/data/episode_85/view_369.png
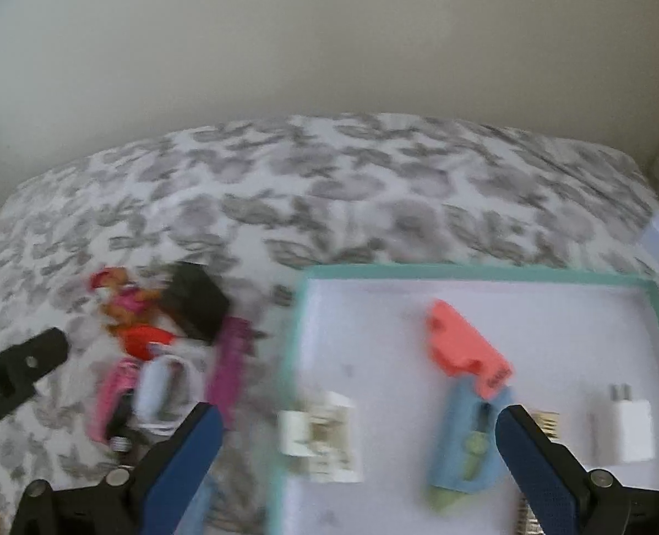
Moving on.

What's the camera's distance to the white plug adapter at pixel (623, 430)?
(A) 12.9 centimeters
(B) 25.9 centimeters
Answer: (A) 12.9 centimeters
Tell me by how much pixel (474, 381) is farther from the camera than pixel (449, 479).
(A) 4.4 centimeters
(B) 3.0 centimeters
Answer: (B) 3.0 centimeters
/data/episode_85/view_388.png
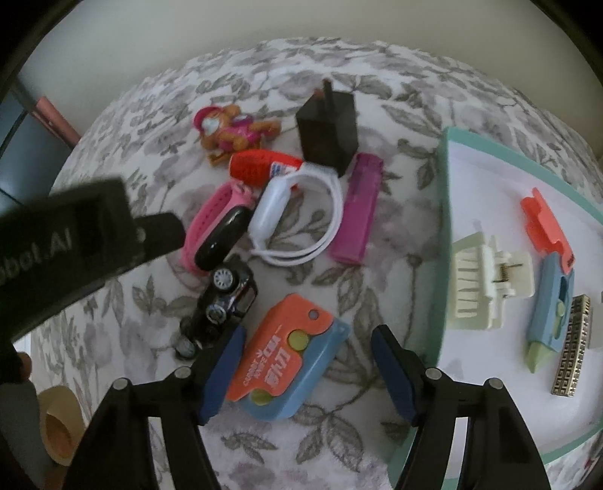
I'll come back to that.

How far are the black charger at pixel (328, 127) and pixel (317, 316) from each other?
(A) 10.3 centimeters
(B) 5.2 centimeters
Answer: (A) 10.3 centimeters
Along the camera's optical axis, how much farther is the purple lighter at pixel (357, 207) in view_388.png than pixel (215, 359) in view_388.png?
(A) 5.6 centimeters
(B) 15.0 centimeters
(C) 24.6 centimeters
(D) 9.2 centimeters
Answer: (A) 5.6 centimeters
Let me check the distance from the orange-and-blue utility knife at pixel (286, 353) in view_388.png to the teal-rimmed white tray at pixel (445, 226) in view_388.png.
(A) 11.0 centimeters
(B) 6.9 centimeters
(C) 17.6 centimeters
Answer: (A) 11.0 centimeters
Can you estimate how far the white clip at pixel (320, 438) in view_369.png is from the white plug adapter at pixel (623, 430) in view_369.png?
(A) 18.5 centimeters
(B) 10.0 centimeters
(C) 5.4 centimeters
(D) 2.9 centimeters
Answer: (A) 18.5 centimeters
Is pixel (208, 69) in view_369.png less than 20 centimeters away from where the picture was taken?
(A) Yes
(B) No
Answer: (B) No
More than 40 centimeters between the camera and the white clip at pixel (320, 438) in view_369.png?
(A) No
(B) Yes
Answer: (A) No
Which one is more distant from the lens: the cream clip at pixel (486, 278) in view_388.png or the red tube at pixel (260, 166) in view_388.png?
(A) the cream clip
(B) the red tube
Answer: (B) the red tube
